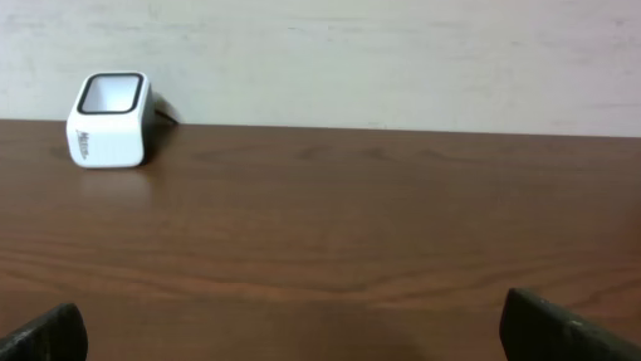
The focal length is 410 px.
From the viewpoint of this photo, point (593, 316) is 32.6 cm away.
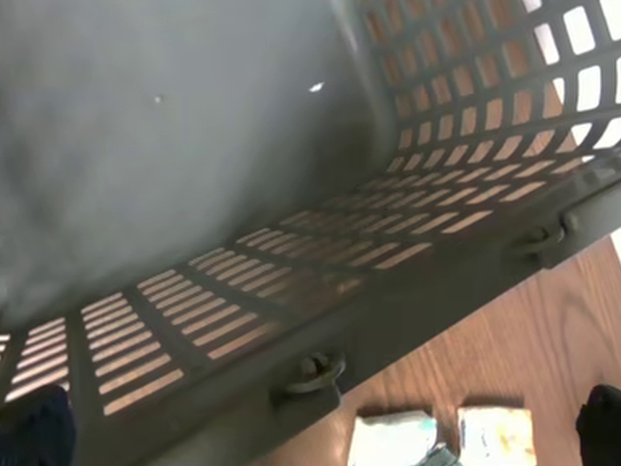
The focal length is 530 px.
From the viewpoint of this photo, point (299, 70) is 43.0 cm away.
